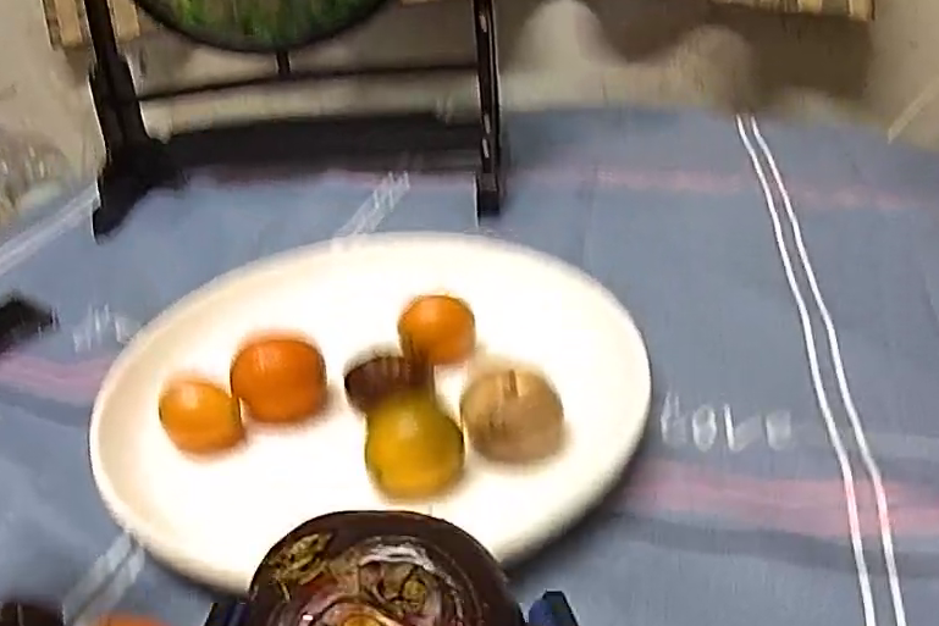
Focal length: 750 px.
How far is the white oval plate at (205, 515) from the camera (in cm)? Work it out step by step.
Physical size: about 24.8 cm
Edge pixels: (90, 438), (648, 377)
Apparent size = sqrt((648 - 90)^2 + (438 - 377)^2) = 561 px
Depth = focal length * physical size / apparent size = 750 * 24.8 / 561 = 33.2 cm
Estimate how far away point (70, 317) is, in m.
0.488
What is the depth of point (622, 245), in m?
0.463
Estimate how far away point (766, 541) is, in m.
0.264
